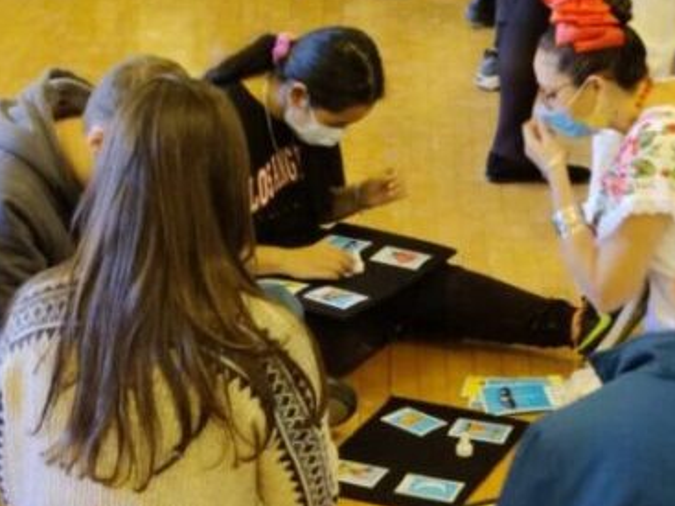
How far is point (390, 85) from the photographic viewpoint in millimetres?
5069

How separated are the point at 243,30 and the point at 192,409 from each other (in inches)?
149

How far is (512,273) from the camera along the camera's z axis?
153 inches

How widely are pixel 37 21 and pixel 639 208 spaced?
3.16 metres

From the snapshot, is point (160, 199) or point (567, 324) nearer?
point (160, 199)

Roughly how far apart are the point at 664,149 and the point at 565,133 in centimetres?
29

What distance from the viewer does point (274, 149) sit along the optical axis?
3.31m

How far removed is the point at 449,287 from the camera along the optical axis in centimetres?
355

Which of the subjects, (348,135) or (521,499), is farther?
(348,135)

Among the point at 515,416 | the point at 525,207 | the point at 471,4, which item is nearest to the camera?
the point at 515,416

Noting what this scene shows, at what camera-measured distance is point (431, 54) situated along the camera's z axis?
210 inches

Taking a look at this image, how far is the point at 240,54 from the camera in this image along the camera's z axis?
3228 mm

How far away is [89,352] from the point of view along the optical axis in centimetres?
186

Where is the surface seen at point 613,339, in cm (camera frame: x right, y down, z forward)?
(50, 16, 327)

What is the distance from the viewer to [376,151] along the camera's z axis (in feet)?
15.0

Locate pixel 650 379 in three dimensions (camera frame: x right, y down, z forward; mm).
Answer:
(312, 126, 1786)

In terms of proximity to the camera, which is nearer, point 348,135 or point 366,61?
point 366,61

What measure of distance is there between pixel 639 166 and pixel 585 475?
1219mm

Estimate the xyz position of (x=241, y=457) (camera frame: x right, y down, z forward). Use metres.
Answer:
(-0.10, 0.22, 1.91)

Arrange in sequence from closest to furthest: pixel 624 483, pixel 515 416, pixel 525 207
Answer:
pixel 624 483
pixel 515 416
pixel 525 207

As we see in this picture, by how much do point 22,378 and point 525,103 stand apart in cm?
254

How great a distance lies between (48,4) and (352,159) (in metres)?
1.73

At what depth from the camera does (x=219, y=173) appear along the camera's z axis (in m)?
1.92
